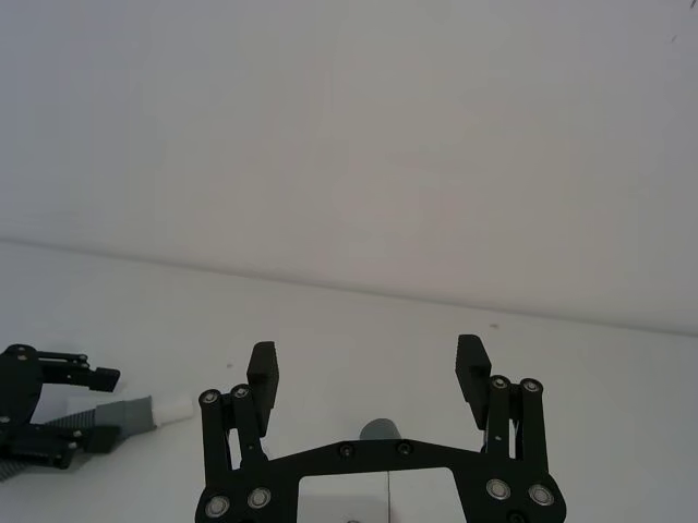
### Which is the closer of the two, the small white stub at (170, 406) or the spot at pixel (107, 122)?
The small white stub at (170, 406).

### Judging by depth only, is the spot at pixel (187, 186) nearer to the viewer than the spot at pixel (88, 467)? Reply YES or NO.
NO.

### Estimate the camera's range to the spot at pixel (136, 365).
373 millimetres.

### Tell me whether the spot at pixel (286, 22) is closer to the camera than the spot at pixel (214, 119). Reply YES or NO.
YES.

